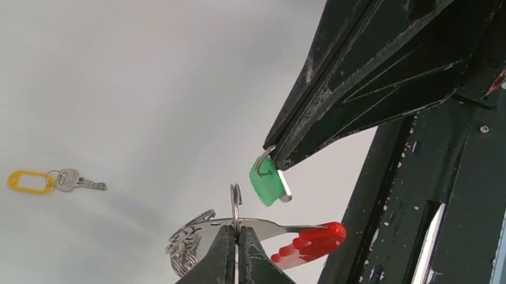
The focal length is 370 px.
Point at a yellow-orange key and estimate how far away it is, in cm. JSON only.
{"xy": [35, 177], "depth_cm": 38.7}
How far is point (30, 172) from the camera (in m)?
0.389
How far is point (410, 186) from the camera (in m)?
0.394
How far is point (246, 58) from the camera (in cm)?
44.5
